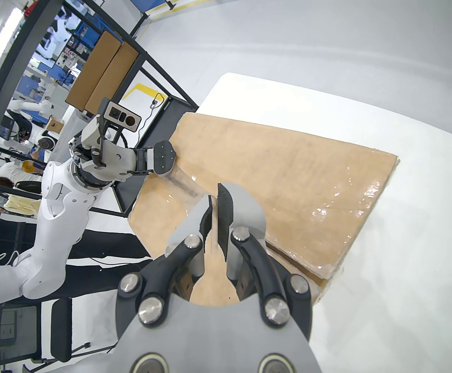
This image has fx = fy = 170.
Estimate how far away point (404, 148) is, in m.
0.253
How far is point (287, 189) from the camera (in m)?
0.179
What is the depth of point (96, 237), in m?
0.817
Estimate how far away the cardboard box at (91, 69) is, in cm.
55.9
